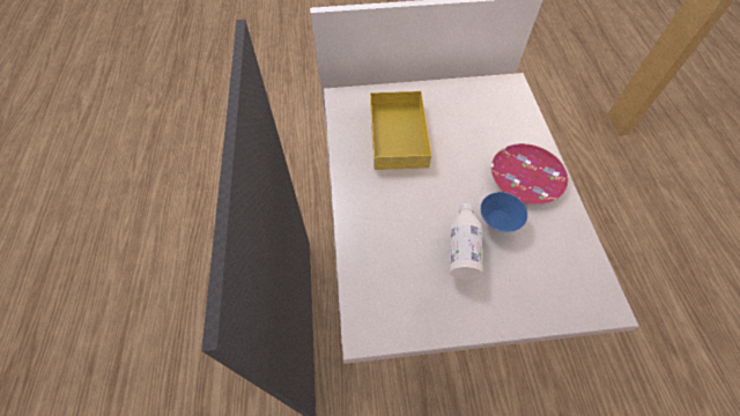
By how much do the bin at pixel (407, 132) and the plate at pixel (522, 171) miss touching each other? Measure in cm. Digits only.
13.9
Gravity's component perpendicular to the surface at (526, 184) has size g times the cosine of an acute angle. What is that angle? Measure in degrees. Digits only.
0
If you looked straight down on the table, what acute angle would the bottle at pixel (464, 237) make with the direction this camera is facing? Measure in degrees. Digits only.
7
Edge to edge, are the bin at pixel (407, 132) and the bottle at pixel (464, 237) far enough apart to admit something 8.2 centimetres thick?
yes
